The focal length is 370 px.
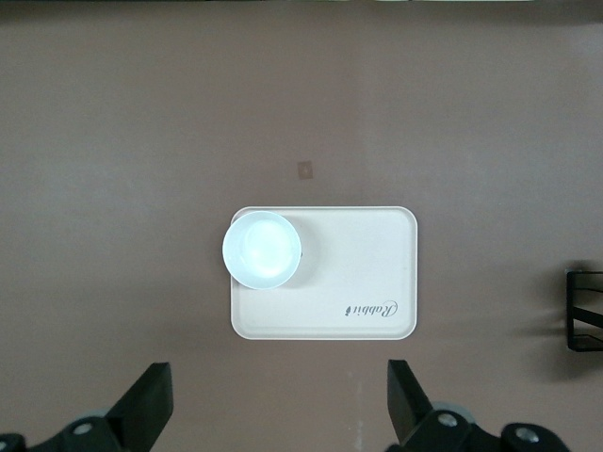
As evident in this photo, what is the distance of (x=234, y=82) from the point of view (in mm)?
603

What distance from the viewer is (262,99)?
60.3cm

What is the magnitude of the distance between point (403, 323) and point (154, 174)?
483 millimetres

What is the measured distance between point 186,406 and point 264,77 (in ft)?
1.862

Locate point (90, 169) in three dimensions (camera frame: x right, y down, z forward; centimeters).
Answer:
(-36.0, -10.1, 61.1)

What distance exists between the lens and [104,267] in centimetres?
61.4

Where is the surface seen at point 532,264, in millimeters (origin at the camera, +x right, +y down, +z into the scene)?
(378, 56, 600)

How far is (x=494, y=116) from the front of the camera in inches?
23.49

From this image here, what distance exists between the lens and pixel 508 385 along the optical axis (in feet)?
1.981

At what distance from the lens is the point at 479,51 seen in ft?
1.952

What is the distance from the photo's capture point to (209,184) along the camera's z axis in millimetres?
608

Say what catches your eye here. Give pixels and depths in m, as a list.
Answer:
- tray (367, 273): 0.604 m

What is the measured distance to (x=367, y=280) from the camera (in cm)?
60.4

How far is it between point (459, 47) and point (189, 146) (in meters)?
0.474

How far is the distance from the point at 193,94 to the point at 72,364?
19.80 inches
